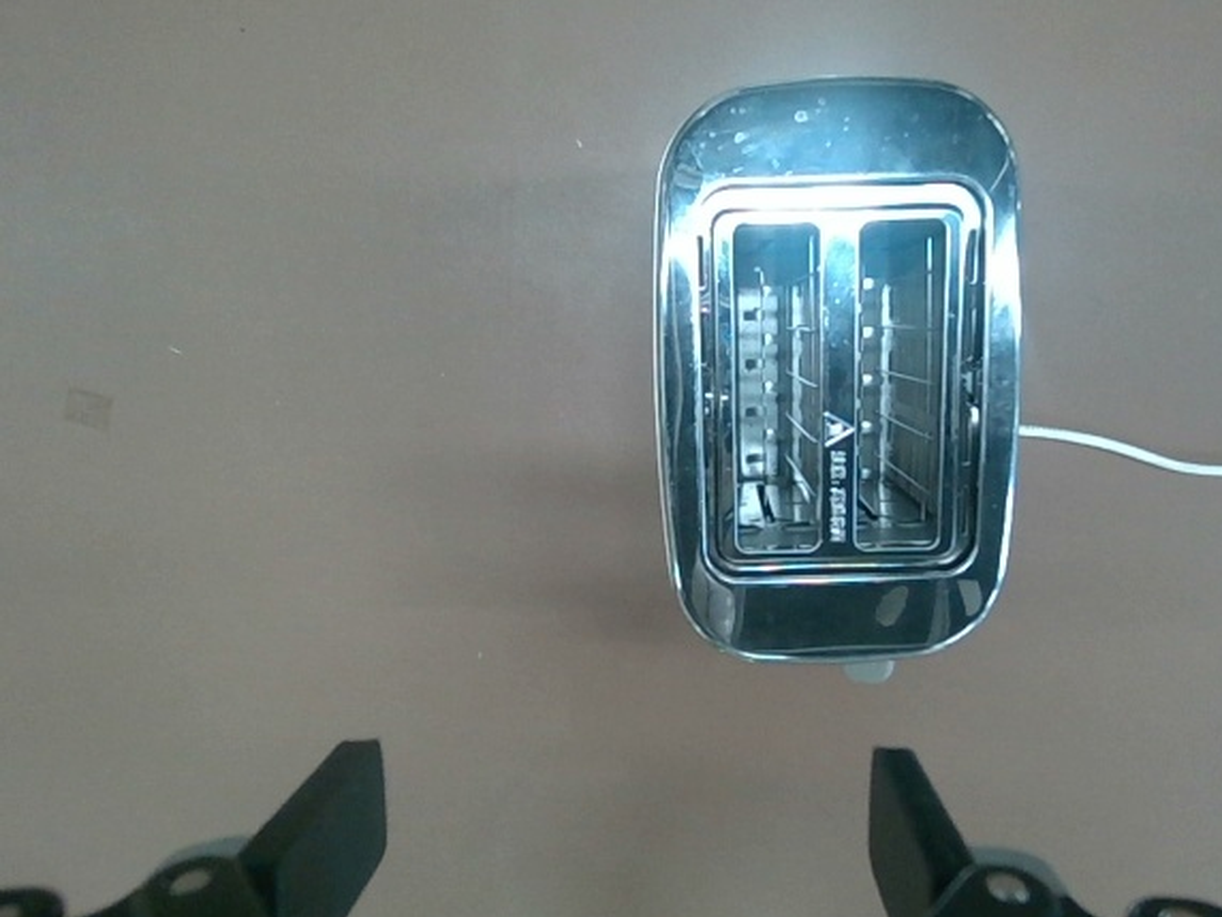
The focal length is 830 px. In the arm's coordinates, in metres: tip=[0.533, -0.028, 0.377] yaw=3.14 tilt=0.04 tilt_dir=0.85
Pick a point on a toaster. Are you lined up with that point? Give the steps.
Toaster: pixel (838, 368)
Where the gripper would land: (671, 534)
Error right in the image ≈ 0.072 m
Error up in the image ≈ 0.072 m
Image right, in the arm's axes = (cos(yaw), sin(yaw)) = (cos(3.14), sin(3.14)) = (-1.000, 0.002)
Image up, in the arm's axes = (-sin(yaw), cos(yaw)) = (-0.002, -1.000)
Move = error right · image right + error up · image up = 0.072 · (-1.000, 0.002) + 0.072 · (-0.002, -1.000) = (-0.072, -0.072) m
New position = tip + move = (0.533, -0.028) + (-0.072, -0.072) = (0.461, -0.100) m
Distance to move = √((-0.072)² + (-0.072)²) = 0.102 m
Lined up (within 0.02 m)? 0.102 ≥ 0.02, so no
